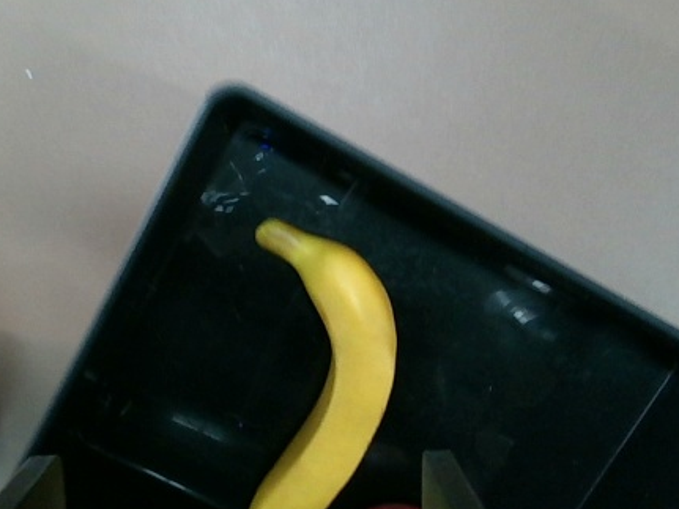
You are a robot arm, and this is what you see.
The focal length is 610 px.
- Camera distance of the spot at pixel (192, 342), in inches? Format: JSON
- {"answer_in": 13.9}
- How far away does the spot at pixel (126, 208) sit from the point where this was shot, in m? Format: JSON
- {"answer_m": 0.332}
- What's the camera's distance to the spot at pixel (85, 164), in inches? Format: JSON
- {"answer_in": 12.8}
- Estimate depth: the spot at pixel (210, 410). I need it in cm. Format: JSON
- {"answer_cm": 36.2}
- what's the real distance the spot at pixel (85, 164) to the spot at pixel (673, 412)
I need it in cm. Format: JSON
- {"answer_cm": 36.6}
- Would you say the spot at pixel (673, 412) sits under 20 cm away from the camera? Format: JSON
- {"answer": false}
